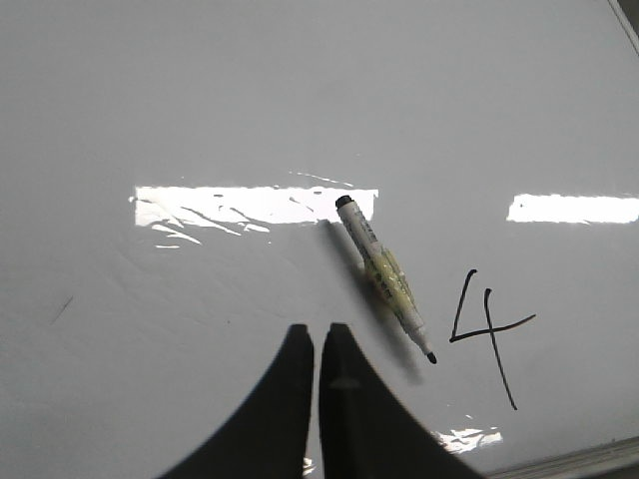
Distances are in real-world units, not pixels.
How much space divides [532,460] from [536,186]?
230mm

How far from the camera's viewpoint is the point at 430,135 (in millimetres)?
432

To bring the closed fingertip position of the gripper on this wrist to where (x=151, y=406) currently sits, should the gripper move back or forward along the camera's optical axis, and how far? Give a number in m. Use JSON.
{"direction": "forward", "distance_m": 0.155}

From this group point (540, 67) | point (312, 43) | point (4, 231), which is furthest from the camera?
point (540, 67)

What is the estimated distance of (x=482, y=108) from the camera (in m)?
0.467

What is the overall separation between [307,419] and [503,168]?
0.413m

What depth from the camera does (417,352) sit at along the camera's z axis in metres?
0.341

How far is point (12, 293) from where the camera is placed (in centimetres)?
27.0

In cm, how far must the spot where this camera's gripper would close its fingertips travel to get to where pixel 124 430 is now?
19.4

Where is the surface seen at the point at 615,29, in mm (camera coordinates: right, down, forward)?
(369, -237, 620)

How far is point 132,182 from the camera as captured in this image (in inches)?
12.67

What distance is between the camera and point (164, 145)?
0.341m

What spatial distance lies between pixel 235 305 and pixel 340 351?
224mm

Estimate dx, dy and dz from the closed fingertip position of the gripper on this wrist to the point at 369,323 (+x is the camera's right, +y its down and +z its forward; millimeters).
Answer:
(35, 39, 223)

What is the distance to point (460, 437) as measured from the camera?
0.325 m

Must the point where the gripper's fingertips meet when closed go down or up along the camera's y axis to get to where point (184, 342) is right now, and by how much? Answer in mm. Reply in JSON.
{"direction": "down", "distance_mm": 40}

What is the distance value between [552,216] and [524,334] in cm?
12.2

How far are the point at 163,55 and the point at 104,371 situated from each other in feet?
0.744

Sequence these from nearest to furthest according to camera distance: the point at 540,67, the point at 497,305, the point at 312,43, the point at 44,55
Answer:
the point at 44,55 < the point at 497,305 < the point at 312,43 < the point at 540,67

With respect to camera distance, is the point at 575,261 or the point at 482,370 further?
the point at 575,261

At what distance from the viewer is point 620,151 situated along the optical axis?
0.510m

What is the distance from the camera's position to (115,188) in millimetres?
316

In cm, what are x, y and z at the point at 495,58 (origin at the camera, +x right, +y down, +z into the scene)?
(17.9, -16.4, 50.6)

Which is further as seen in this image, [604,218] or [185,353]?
[604,218]

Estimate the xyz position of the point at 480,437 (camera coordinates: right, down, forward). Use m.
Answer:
(0.107, 0.145, 0.330)

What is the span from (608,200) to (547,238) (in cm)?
9.7
